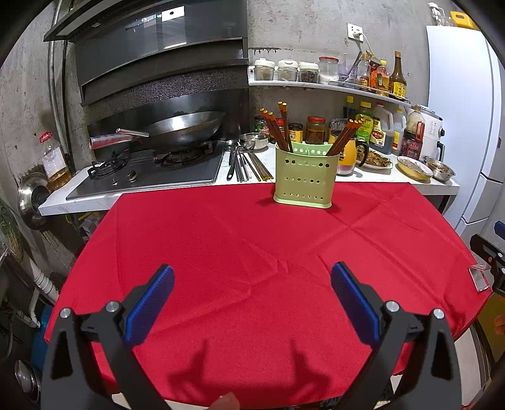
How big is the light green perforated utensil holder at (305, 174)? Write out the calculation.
Actual span ~ 13.1 cm
Edge pixels: (275, 172), (335, 177)
Apparent span = sqrt((335 - 275)**2 + (177 - 172)**2) = 60 px
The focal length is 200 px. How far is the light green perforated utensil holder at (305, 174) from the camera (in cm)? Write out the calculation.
Depth = focal length * actual span / apparent span = 200 * 13.1 / 60 = 43.7 cm
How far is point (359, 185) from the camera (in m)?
0.518
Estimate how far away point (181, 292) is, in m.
0.275
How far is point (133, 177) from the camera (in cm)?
58.0
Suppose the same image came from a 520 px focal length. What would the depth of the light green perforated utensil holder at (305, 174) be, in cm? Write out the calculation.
Depth = focal length * actual span / apparent span = 520 * 13.1 / 60 = 113.5 cm
